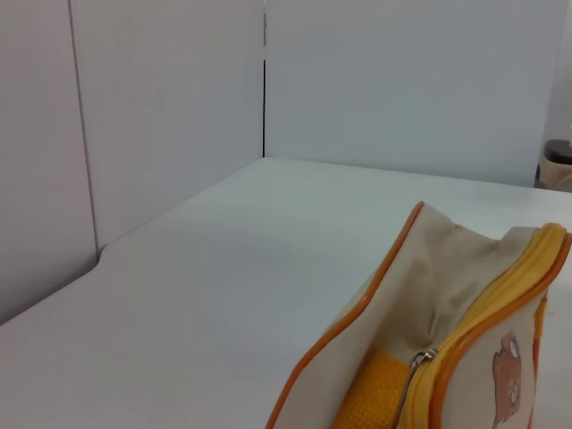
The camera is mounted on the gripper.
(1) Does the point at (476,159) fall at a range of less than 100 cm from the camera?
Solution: yes
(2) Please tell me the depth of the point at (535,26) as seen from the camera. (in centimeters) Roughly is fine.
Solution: 70 cm
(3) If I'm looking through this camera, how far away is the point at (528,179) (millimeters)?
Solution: 764 mm
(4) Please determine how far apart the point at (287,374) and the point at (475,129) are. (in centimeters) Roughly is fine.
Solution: 54 cm
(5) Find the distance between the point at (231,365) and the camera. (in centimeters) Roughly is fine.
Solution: 38 cm
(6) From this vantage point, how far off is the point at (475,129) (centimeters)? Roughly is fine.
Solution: 77 cm
